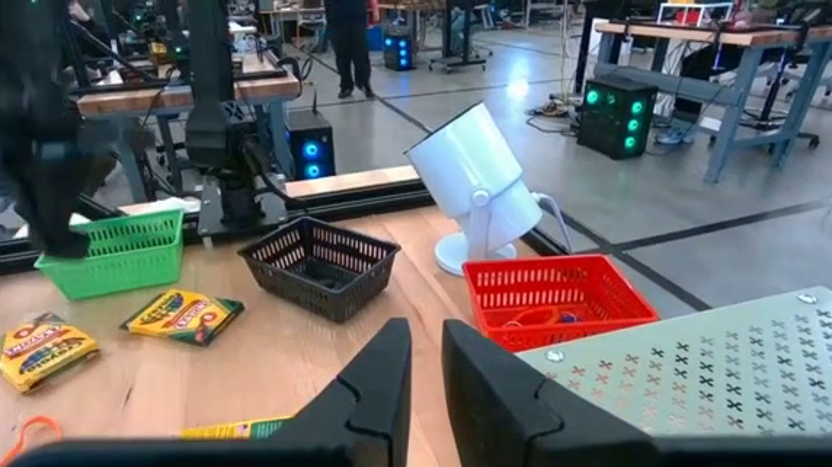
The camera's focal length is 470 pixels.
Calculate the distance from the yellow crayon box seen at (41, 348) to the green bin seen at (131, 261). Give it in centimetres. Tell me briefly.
About 13.0 centimetres, straight-line.
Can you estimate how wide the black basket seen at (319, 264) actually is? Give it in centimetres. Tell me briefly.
Something like 16.5 centimetres.
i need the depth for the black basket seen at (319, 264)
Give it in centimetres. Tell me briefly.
Roughly 60.6 centimetres from the viewpoint.
